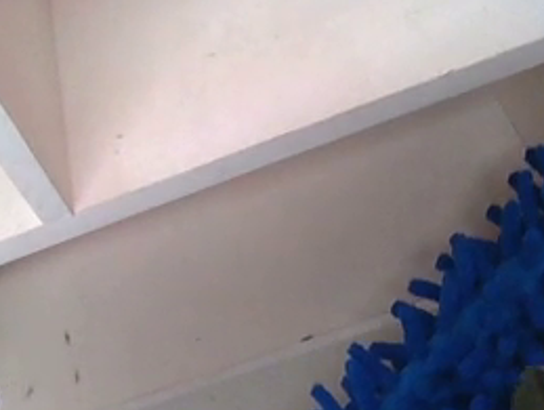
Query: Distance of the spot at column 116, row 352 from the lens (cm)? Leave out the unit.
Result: 39.9
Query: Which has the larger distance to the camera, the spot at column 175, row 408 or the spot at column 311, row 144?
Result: spot at column 175, row 408
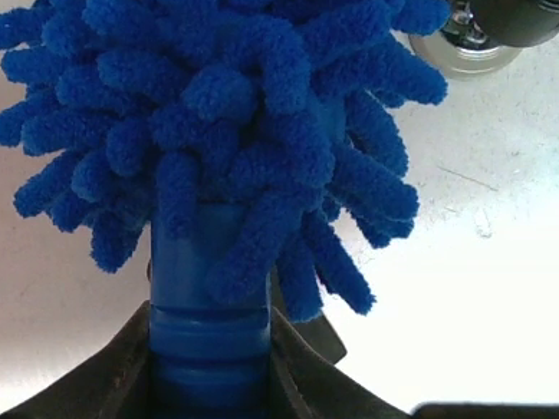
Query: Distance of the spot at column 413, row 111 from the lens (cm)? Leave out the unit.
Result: 19.6
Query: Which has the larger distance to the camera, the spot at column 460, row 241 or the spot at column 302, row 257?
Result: spot at column 460, row 241
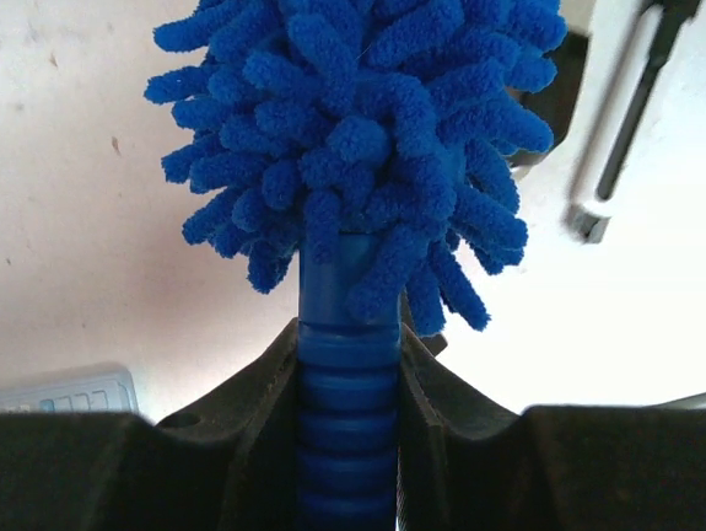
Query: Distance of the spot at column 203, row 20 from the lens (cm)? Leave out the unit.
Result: 10.7
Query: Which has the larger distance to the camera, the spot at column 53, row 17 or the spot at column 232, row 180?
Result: spot at column 53, row 17
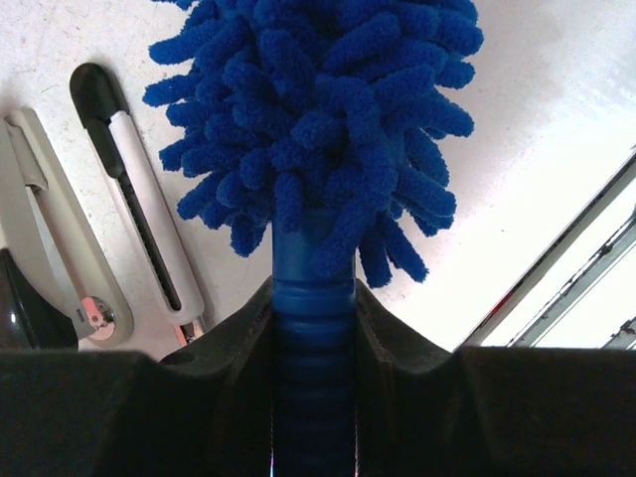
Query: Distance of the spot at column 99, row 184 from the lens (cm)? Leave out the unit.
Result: 23.1
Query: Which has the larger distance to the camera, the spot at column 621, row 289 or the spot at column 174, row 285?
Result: spot at column 174, row 285
